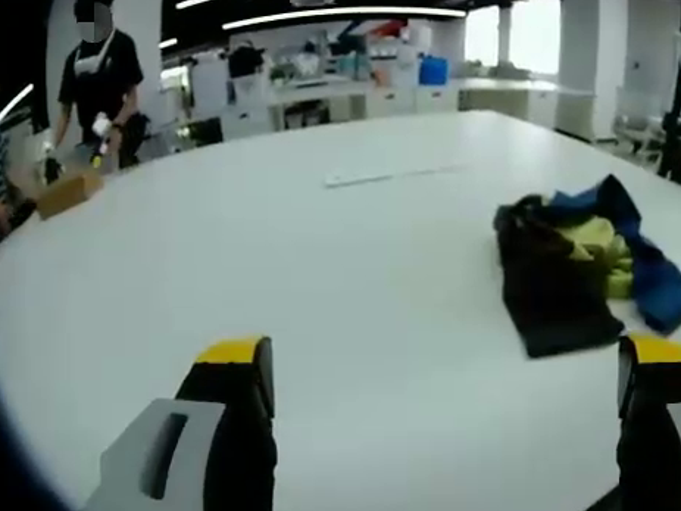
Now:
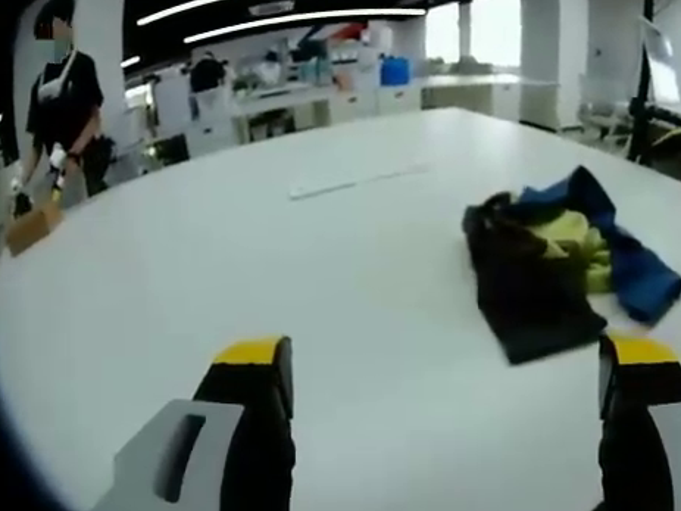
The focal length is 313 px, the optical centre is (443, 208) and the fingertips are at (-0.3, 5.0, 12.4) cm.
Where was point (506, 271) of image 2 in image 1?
[533, 269]
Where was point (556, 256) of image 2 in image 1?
[582, 259]
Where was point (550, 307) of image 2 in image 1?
[573, 306]
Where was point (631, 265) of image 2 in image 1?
[652, 275]
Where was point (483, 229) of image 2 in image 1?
[514, 227]
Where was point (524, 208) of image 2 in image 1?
[554, 211]
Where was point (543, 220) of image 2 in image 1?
[572, 223]
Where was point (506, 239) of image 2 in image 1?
[536, 238]
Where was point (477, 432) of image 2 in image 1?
[492, 421]
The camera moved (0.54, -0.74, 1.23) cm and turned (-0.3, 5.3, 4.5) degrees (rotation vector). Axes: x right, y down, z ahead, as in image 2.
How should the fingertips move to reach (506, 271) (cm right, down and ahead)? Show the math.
Same point in image 1: (533, 269)
Lens distortion: small
Without the rotation = (533, 269) rotated by (0.3, -5.3, -4.5) degrees = (507, 260)
Shift in y = 260 − 271 = -11 px
Pixels from centre = 260 − 208 = 52 px
Depth = (focal length × move down − pixels from centre × move ahead) ÷ shift = (313 × (-0.74) − 52 × 1.23) ÷ (-11) = (-231.62 − 63.96) ÷ (-11) = -295.58 ÷ (-11) = 26.9 cm
Right of the camera ≈ 5.6 cm
Down from the camera ≈ 5.6 cm
From the fingertips = (right, down, depth) − fingertips = (5.6, 5.6, 26.9) − (-0.3, 5.0, 12.4) = (5.9, 0.6, 14.5) cm
Between the fingers? no
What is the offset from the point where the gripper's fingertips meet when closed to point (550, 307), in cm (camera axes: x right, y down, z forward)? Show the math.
Same point in image 1: (573, 306)
Lens distortion: too large to triangulate
Depth ≈ 26.8 cm
Right of the camera ≈ 9.9 cm
Down from the camera ≈ 9.2 cm
From the fingertips = (right, down, depth) − fingertips = (9.9, 9.2, 26.8) − (-0.3, 5.0, 12.4) = (10.2, 4.2, 14.4) cm
Between the fingers? no
